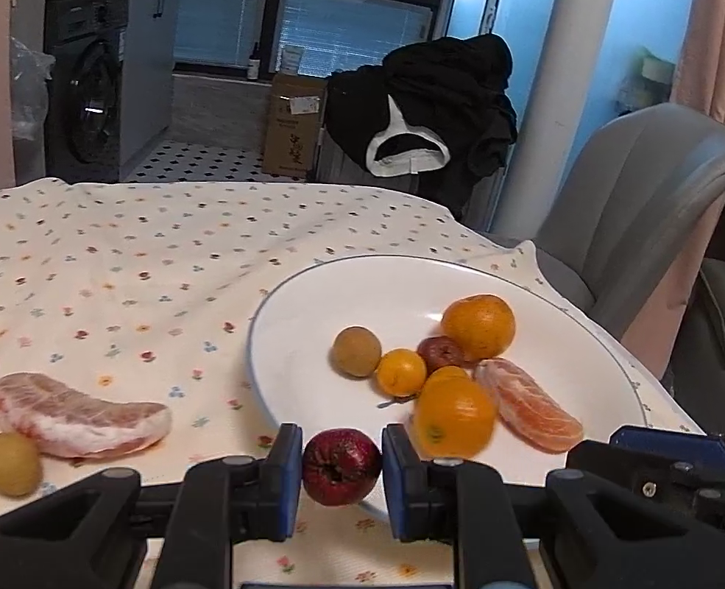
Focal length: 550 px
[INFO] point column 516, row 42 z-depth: 1501 mm.
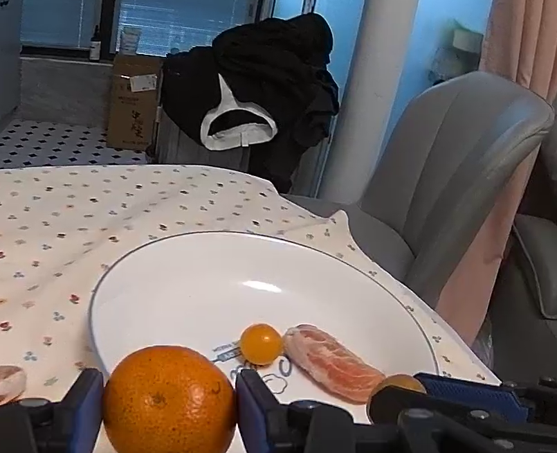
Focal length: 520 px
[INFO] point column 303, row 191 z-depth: 1422 mm.
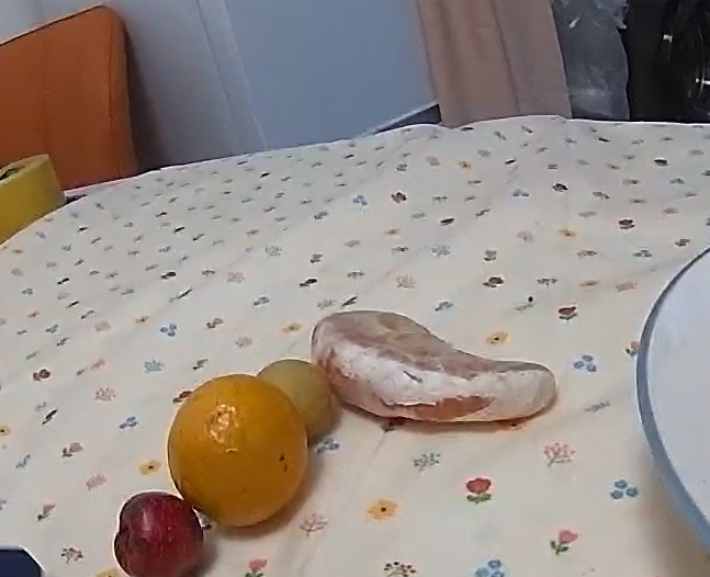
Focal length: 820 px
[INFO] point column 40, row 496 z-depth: 254 mm.
